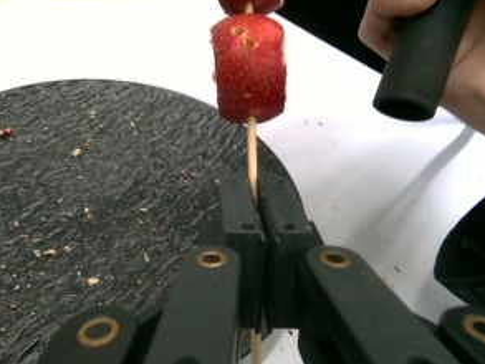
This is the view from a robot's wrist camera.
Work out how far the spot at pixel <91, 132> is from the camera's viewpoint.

Around 22.3 cm.

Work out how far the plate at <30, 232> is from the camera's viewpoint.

Around 16.3 cm.

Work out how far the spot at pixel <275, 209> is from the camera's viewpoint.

Around 8.7 cm.

